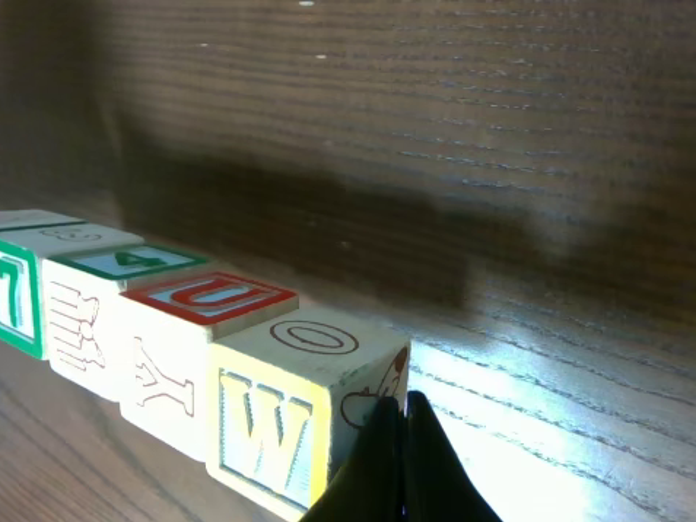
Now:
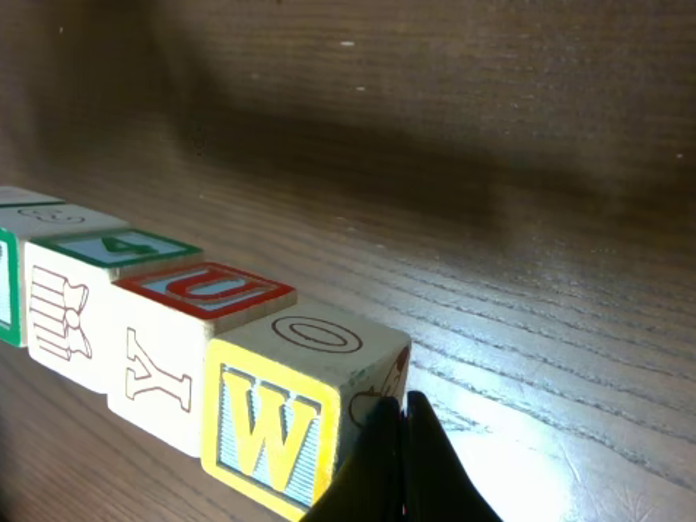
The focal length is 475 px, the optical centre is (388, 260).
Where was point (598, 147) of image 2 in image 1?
[603, 122]
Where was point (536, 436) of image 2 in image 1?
[525, 471]
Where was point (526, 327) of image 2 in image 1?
[513, 341]
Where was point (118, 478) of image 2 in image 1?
[69, 498]
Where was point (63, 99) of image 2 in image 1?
[2, 77]
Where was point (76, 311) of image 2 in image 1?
moved
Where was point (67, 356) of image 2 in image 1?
moved
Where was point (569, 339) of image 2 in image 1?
[566, 356]
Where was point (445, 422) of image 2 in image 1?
hidden
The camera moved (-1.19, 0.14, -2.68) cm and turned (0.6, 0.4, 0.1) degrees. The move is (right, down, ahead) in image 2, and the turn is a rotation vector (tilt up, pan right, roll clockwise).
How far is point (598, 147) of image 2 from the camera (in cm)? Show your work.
Match in image 1: (603, 122)
Lens distortion: small
Corrected for the turn = (603, 122) rotated by (-0.6, -0.4, -0.1) degrees = (598, 127)
Parallax in y = 127 - 147 = -20 px
Pixels from centre = 127 - 260 = -133 px
Depth = (focal length * move down - pixels from centre * move ahead) / parallax = (475 * 0.14 - (-133) * (-2.68)) / (-20) = (66.5 - 356.44) / (-20) = -289.94 / (-20) = 14.5 cm
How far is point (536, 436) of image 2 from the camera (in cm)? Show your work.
Match in image 1: (525, 471)
Lens distortion: small
Corrected for the turn = (525, 471) rotated by (-0.6, -0.4, -0.1) degrees = (522, 476)
Parallax in y = 476 - 436 = 40 px
Pixels from centre = 476 - 260 = 216 px
Depth = (focal length * move down - pixels from centre * move ahead) / parallax = (475 * 0.14 - 216 * (-2.68)) / 40 = (66.5 - (-578.88)) / 40 = 645.38 / 40 = 16.1 cm
